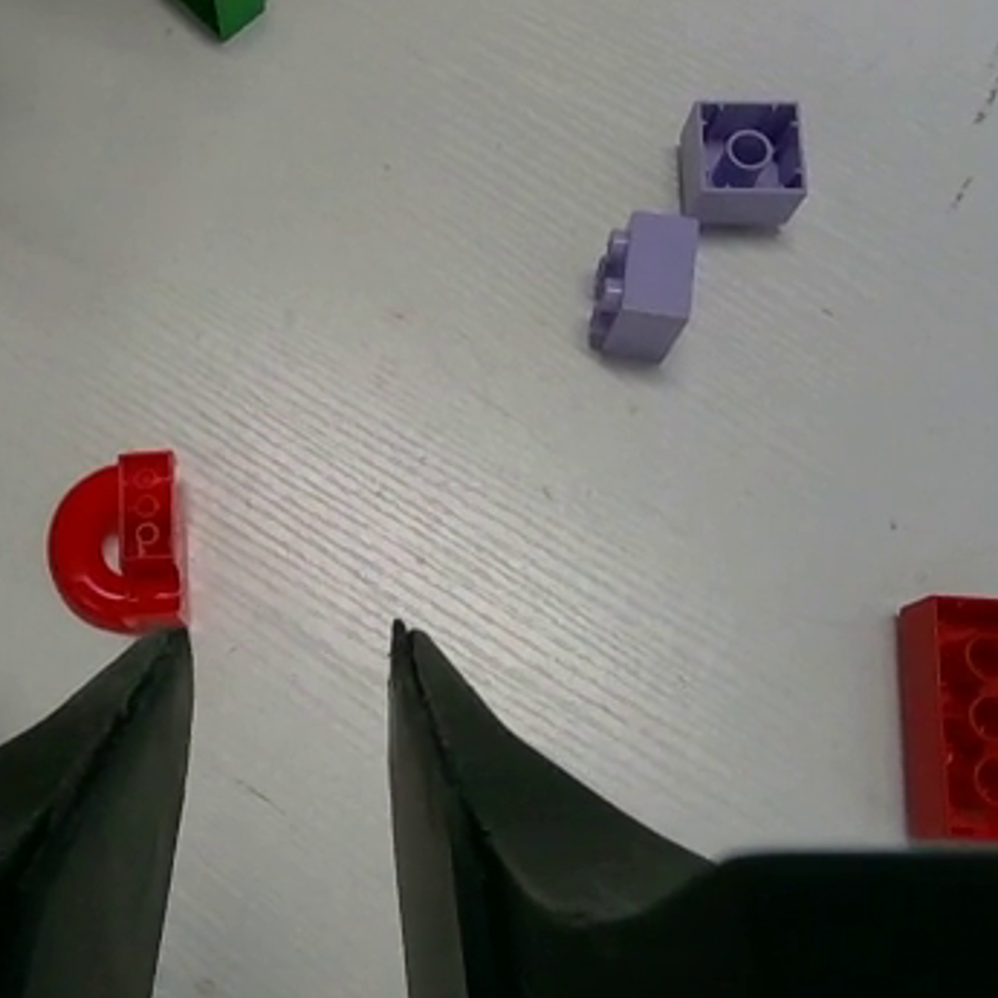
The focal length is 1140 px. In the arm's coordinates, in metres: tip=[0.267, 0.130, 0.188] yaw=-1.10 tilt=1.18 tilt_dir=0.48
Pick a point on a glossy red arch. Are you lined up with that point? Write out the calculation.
Glossy red arch: at (120, 545)
Spot straight below the gripper: (329, 772)
Gap right in the picture ≈ -0.059 m
Gap up in the picture ≈ 0.061 m
Picture right, in the arm's axes = (cos(yaw), sin(yaw)) = (cos(-1.10), sin(-1.10)) = (0.454, -0.891)
Picture up, in the arm's axes = (-sin(yaw), cos(yaw)) = (0.891, 0.454)
Move = gap right × picture right + gap up × picture up = -0.059 × (0.454, -0.891) + 0.061 × (0.891, 0.454) = (0.028, 0.080) m
Target = tip + move = (0.267, 0.130) + (0.028, 0.080) = (0.295, 0.210) m
Distance to move = √(0.028² + 0.080²) = 0.085 m
Lined up (within 0.02 m)? 0.085 ≥ 0.02, so no
